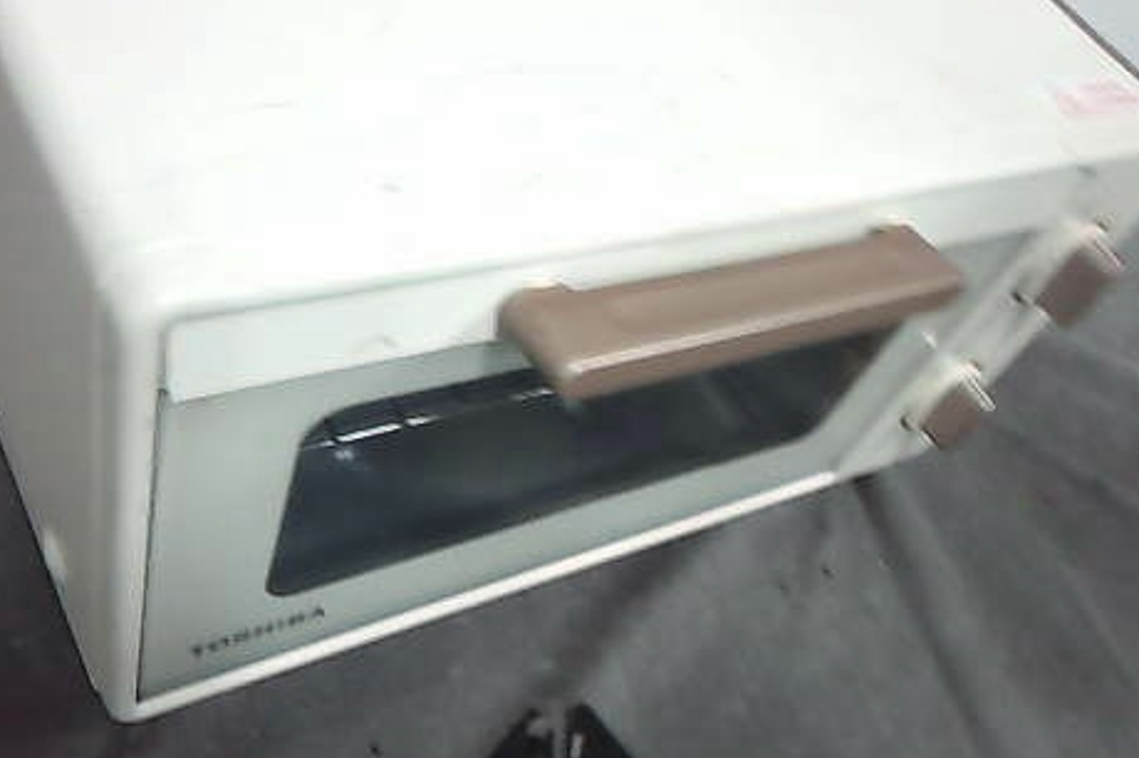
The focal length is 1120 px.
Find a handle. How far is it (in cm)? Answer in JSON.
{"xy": [605, 340], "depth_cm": 24.6}
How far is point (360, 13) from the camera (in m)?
0.270
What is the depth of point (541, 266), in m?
0.246
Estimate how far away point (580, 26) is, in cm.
29.8
